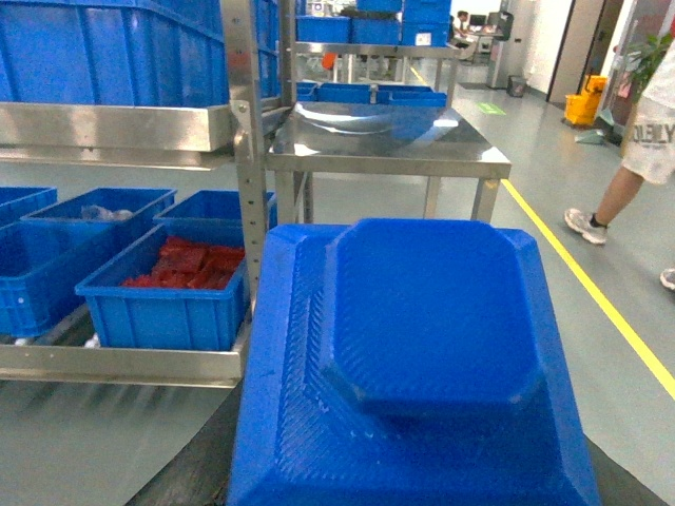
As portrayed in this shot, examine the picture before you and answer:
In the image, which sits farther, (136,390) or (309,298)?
(136,390)

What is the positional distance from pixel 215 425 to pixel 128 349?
1.050 m

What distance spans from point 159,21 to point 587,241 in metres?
2.417

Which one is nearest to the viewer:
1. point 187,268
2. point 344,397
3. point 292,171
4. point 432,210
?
point 344,397

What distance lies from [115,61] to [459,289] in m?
0.794

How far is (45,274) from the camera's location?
1045 millimetres

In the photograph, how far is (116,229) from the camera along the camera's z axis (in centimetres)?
137.2

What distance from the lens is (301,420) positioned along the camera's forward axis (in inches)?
2.53

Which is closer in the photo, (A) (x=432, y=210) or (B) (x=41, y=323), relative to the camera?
(B) (x=41, y=323)

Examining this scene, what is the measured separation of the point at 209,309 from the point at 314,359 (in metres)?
0.959

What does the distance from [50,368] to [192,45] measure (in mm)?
806

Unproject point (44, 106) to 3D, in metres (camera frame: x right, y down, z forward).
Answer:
(-0.493, -0.256, 0.691)

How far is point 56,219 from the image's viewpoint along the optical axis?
1356mm

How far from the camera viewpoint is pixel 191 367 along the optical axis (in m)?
1.006

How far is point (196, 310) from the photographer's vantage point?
971 mm

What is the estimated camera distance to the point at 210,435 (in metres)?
0.072

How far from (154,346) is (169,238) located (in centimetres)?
45.5

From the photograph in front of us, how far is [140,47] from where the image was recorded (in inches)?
26.41

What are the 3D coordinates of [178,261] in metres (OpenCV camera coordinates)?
(-0.504, -0.004, 1.270)

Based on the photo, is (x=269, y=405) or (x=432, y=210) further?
(x=432, y=210)

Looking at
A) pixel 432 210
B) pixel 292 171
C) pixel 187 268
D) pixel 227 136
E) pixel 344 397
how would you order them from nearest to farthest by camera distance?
pixel 344 397 < pixel 227 136 < pixel 292 171 < pixel 187 268 < pixel 432 210

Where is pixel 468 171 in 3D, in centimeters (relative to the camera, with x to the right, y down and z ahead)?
(27.0, -20.7, 95.6)

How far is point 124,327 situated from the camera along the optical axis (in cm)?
99.1
